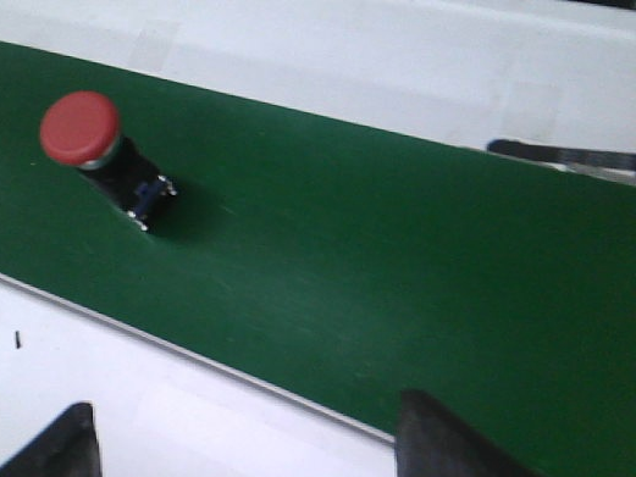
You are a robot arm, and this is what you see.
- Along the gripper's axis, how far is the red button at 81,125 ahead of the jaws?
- It's 161 mm.
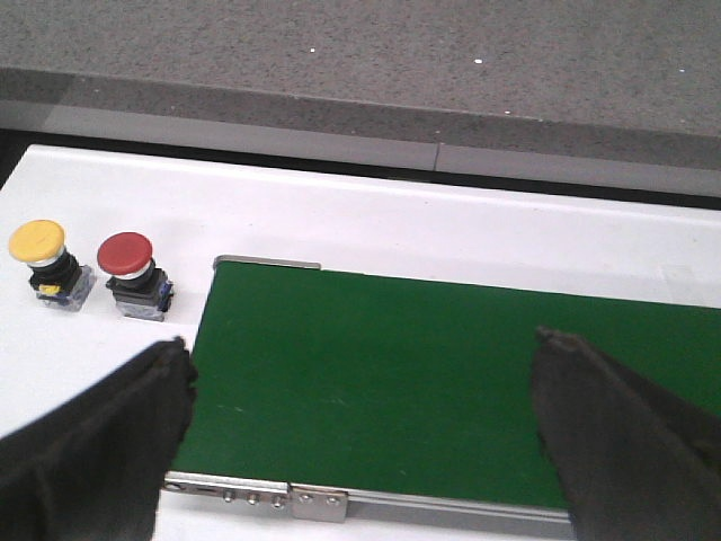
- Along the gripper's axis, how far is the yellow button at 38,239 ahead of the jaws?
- It's 291 mm.
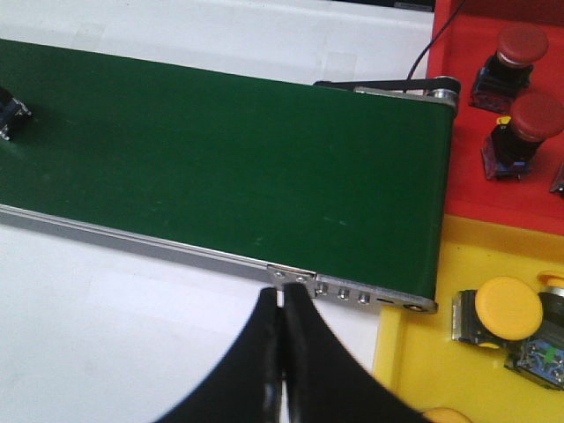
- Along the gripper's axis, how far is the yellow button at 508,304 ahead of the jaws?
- It's 121 mm.
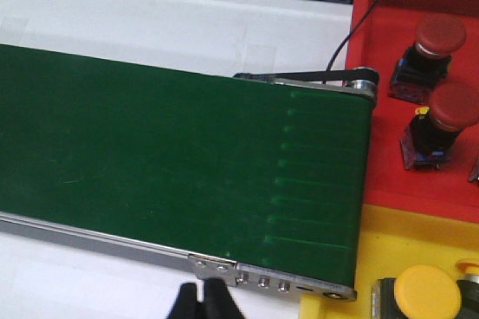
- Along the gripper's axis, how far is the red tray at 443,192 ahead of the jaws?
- It's 239 mm.
